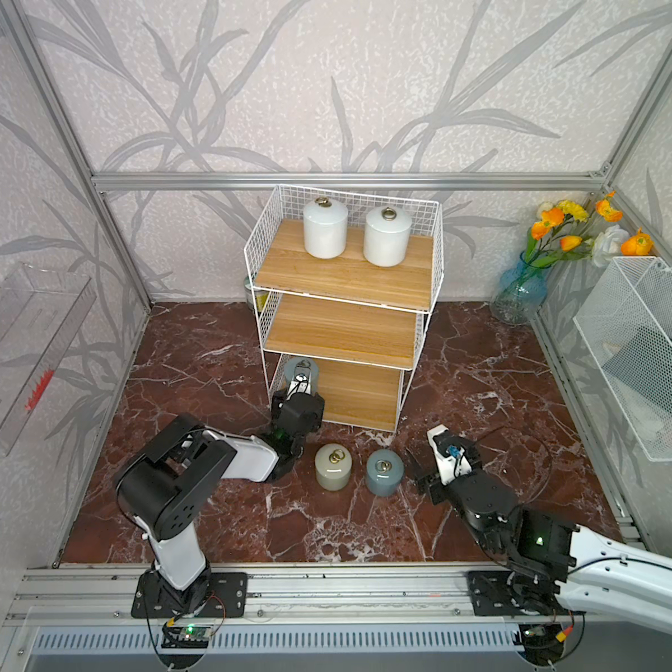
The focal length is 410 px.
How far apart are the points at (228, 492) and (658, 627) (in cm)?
72.8
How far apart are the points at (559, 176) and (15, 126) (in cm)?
114.0
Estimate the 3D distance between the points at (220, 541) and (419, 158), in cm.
92.9
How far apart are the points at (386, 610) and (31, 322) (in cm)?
83.1
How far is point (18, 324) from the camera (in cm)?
75.7
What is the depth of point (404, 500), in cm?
86.4
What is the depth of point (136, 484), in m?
0.489
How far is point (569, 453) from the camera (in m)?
0.933
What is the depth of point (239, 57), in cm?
79.2
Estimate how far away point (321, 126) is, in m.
0.891
